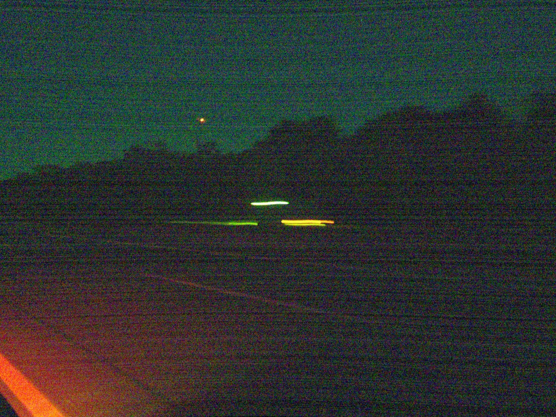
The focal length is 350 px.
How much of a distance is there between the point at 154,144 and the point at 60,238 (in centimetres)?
5979

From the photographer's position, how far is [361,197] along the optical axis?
1925 inches

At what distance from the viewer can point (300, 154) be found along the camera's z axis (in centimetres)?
7799

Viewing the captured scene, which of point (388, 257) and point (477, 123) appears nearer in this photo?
point (388, 257)

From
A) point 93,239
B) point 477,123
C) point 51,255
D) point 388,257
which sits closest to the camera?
point 388,257

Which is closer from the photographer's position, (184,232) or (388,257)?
(388,257)

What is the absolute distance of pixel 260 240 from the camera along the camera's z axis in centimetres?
1202

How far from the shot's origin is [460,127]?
188ft

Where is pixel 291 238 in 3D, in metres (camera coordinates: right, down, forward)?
(0.41, 0.95, 11.25)

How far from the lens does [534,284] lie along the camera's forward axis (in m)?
6.63

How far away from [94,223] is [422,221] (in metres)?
25.2

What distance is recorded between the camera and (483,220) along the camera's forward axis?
88.7 feet

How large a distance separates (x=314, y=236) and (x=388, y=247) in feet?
7.36

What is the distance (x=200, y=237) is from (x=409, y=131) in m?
62.0

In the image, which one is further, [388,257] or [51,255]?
[51,255]

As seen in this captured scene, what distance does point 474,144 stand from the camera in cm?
5348

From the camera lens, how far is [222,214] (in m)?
63.0

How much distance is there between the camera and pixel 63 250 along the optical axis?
1251 cm

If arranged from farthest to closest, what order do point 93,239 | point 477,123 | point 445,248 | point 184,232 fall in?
1. point 477,123
2. point 93,239
3. point 184,232
4. point 445,248

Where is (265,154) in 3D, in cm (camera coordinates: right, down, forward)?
(-212, -841, 5541)

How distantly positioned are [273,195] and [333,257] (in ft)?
148

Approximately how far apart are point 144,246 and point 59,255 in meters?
3.17

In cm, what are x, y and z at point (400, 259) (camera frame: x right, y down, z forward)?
(308, 127, 904)
